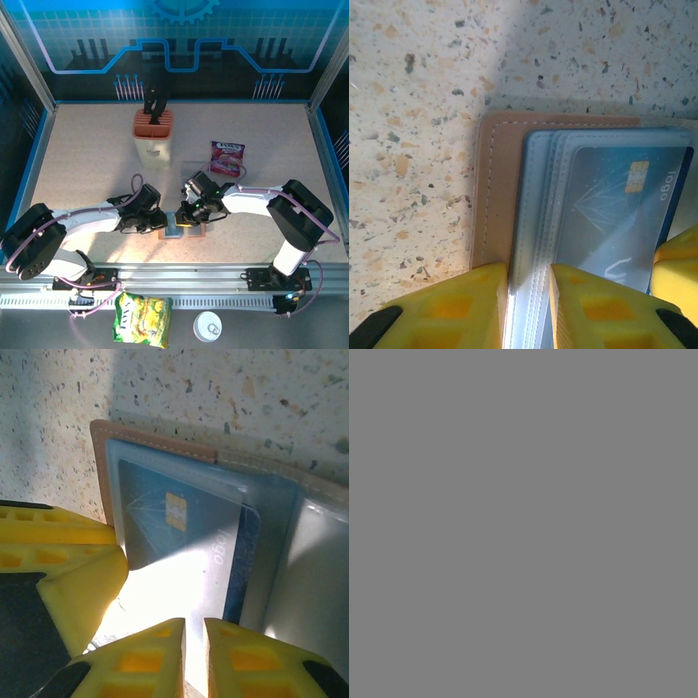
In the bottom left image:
You point straight at the credit card @ column 174, row 530 after moving 0.6 centimetres to the left and 3.0 centimetres up.
Moving straight along its axis, the tool tip reaches the level of the credit card @ column 174, row 530 after 1.4 centimetres.
